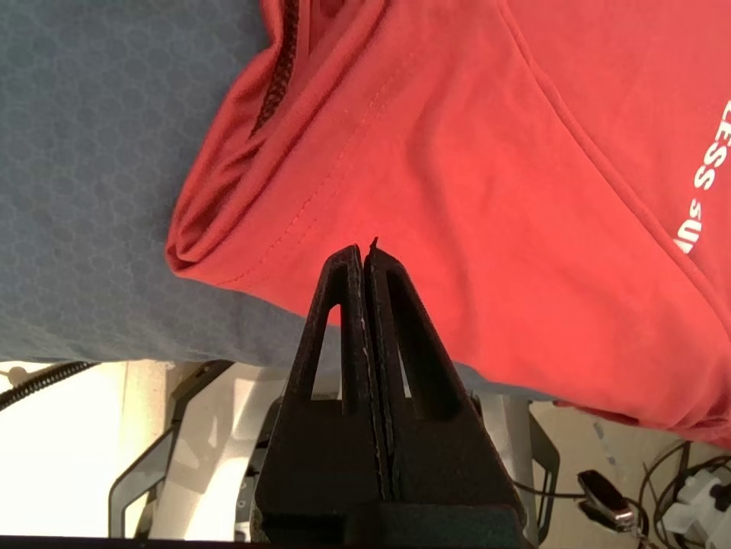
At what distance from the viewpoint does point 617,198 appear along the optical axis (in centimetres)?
22.9

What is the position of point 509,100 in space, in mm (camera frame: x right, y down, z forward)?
(55, -67, 198)

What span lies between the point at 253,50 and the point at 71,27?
2.23 inches

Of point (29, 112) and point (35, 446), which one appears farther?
point (35, 446)

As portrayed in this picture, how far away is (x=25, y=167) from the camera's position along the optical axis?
15.4 cm

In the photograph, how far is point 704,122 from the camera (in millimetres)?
235

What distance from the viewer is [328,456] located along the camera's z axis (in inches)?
3.06

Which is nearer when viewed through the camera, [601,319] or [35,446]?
[601,319]

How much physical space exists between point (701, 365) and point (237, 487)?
44.5 centimetres

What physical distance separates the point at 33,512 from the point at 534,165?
0.885 meters

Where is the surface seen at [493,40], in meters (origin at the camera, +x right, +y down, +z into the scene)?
(0.046, -0.085, 0.186)

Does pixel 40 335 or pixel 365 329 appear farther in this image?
pixel 40 335

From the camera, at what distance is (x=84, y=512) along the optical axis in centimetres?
76.0

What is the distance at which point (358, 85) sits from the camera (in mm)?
169

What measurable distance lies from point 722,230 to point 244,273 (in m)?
0.231

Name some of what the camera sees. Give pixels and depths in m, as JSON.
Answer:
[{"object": "red cloth", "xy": [515, 191], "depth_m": 0.215}]

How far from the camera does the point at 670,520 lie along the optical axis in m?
1.112

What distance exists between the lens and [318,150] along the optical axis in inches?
6.76
